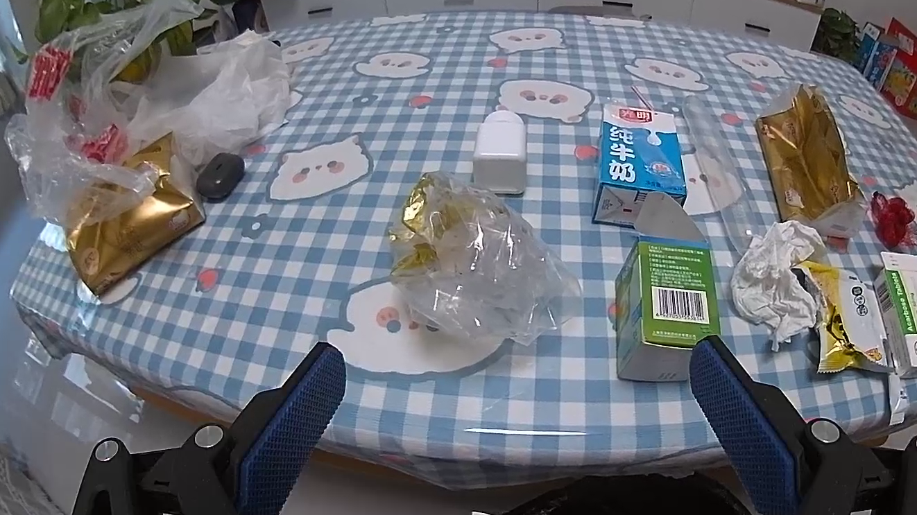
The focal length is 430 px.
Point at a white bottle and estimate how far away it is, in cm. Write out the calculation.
Pixel: (500, 150)
Edge pixels: (473, 152), (526, 152)
Size in pixels = 526 − 473 = 53 px
Actual size ≈ 4.0 cm
Depth = focal length × actual size / size in pixels = 430 × 4.0 / 53 = 32.5 cm
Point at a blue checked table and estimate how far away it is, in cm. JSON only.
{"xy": [313, 260], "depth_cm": 30.0}
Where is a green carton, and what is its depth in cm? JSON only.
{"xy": [666, 309], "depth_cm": 21.8}
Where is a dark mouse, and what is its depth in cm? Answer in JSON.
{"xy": [219, 177], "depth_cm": 33.7}
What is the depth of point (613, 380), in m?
0.24
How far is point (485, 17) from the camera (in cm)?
59.3
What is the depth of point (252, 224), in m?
0.33
